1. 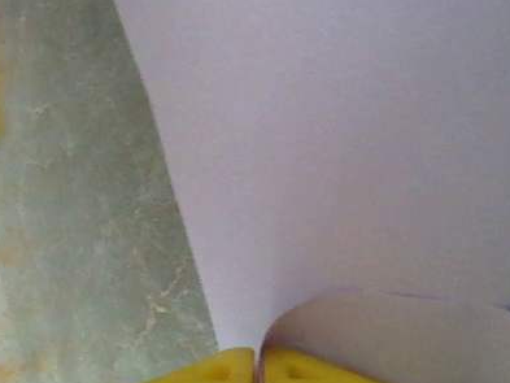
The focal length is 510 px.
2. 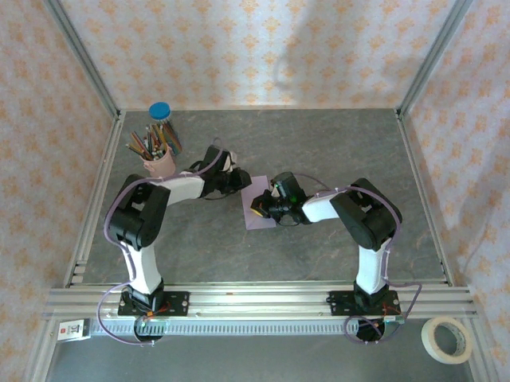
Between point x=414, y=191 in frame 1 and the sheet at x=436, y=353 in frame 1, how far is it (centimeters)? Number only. 2.2
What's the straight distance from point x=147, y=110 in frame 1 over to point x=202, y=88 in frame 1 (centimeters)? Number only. 2.8
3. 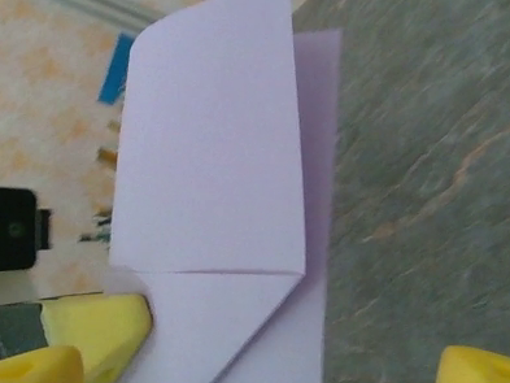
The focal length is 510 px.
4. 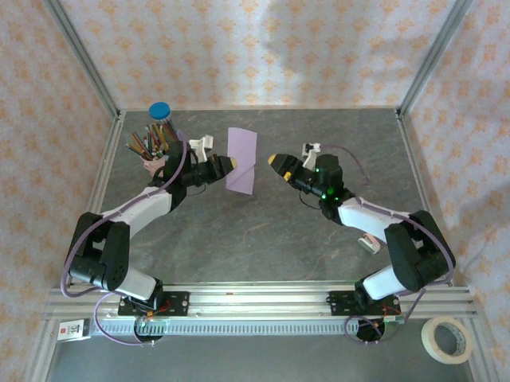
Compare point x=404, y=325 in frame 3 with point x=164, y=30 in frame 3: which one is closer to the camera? point x=164, y=30 in frame 3
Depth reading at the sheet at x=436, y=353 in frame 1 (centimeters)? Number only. 6.6
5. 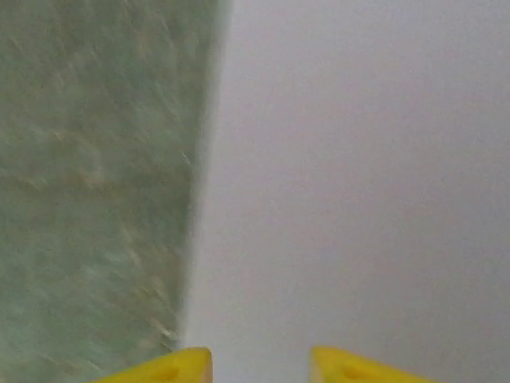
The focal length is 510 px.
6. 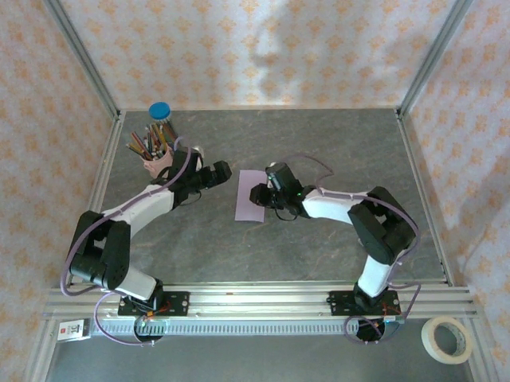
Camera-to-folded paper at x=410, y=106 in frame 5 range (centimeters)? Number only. 12.7
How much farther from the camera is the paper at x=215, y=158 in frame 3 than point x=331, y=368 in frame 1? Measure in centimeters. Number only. 10.7
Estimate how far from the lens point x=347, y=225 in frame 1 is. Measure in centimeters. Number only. 7.3
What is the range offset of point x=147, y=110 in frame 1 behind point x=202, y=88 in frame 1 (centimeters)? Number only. 2.3
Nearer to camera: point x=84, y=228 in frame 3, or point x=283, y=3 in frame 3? point x=283, y=3 in frame 3
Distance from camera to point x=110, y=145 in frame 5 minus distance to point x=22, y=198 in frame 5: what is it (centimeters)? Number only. -4.0
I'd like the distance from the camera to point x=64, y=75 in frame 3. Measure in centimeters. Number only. 71.9
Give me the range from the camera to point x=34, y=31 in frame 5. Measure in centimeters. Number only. 23.9
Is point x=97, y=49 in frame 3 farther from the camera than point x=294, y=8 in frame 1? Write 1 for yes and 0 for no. 1
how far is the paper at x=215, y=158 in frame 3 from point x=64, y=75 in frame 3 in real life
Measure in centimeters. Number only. 61.0
